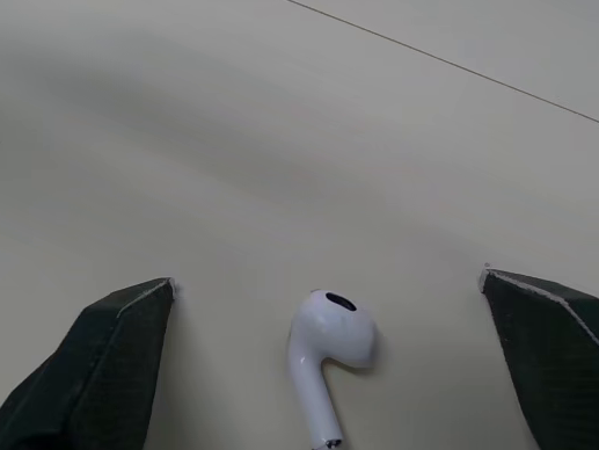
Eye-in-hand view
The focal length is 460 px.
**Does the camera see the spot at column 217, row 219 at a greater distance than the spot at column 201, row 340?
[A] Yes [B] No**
A

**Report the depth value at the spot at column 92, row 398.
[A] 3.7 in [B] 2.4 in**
B

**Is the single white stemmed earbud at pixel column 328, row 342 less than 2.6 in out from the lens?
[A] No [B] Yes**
A

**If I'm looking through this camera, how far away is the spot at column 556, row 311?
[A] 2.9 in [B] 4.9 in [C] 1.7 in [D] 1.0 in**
A

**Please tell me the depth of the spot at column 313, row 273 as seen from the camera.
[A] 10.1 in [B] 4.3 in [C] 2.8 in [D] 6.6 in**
B

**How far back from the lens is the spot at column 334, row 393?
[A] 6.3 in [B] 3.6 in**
B

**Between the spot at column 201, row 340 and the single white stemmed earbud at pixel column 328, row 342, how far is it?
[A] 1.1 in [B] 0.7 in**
A

